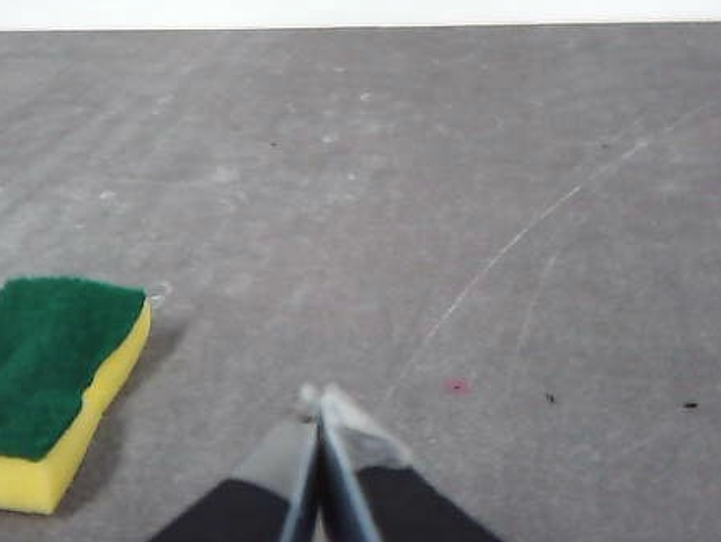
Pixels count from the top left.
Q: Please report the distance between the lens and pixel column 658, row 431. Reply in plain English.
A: I'd estimate 11.4 in.
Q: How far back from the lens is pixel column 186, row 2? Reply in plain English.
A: The depth is 30.2 in.
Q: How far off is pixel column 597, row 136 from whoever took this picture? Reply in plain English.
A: About 20.2 in from the camera.
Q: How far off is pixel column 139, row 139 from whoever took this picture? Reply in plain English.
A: Roughly 21.2 in from the viewpoint.
